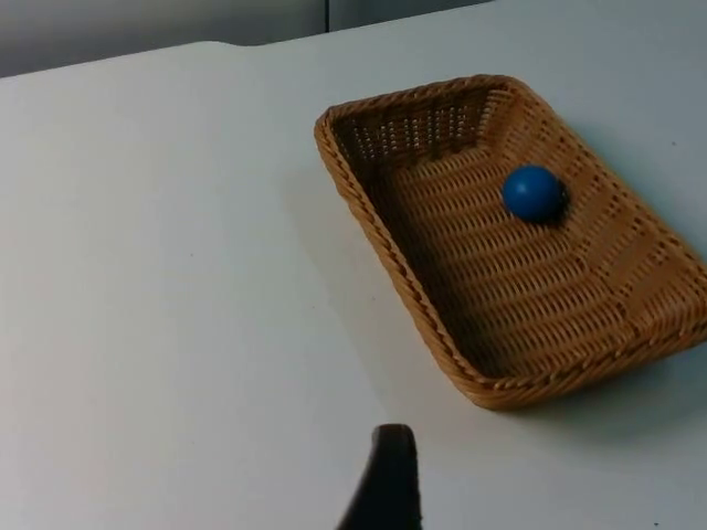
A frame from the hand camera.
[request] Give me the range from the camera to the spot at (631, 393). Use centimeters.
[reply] ~46.2 centimeters
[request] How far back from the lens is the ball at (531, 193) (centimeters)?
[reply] ~53.1 centimeters
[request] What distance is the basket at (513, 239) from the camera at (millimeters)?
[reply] ~543 millimeters
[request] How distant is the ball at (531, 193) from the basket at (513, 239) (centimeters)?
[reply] ~3.9 centimeters
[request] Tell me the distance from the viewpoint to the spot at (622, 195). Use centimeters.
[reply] ~49.9 centimeters
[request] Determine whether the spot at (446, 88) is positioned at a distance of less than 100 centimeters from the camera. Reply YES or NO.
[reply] YES
